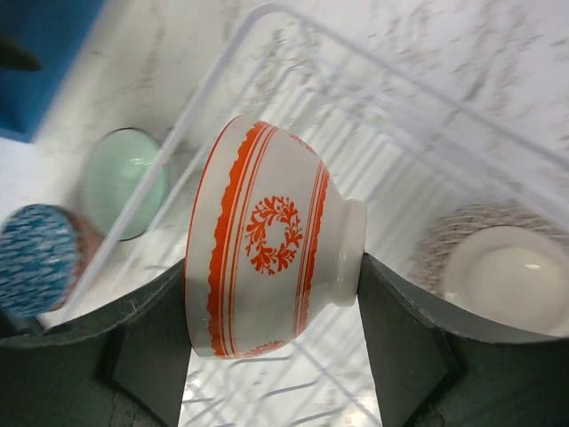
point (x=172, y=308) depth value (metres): 0.107
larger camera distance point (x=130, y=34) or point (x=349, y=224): point (x=130, y=34)
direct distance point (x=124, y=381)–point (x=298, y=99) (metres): 0.311
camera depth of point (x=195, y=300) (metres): 0.115
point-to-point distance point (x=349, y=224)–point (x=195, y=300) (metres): 0.063
